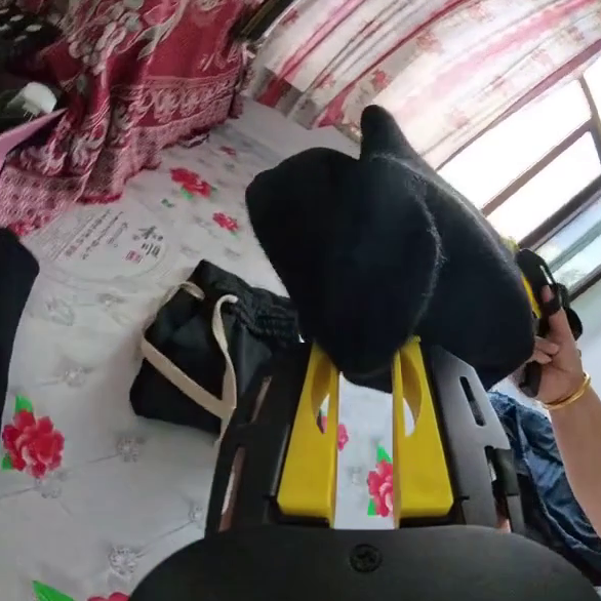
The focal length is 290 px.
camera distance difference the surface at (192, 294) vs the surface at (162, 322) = 8.4 centimeters
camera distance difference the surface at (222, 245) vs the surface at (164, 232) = 9.1 centimeters
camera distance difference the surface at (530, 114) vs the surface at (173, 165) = 34.3 centimeters
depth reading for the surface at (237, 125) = 114.9 centimeters
